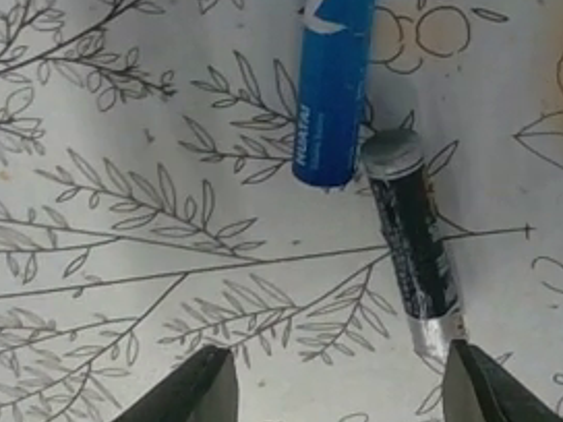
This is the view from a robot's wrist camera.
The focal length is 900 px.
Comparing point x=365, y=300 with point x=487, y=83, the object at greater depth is point x=365, y=300.
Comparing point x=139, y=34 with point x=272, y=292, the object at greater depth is point x=272, y=292.
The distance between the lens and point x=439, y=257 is 15.0cm.
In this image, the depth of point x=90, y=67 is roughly 15.1cm.
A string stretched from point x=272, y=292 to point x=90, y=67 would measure 5.2cm.
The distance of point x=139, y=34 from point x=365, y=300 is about 6.2cm.
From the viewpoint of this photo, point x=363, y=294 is 16.6cm away.
